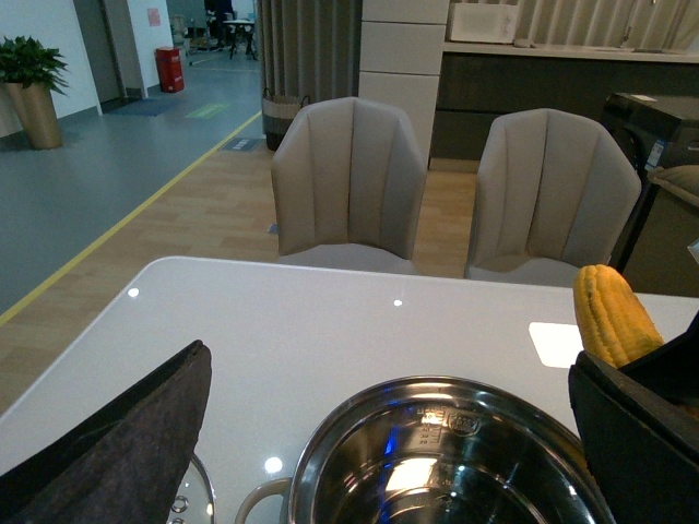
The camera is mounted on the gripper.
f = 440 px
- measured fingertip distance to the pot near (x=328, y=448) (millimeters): 259
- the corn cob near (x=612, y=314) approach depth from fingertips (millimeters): 118
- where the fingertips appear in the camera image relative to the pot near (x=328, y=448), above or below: above
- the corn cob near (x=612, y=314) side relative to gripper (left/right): right
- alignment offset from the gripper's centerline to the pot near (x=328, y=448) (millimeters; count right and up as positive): -24, -216
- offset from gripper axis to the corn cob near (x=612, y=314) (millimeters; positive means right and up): 138, -74
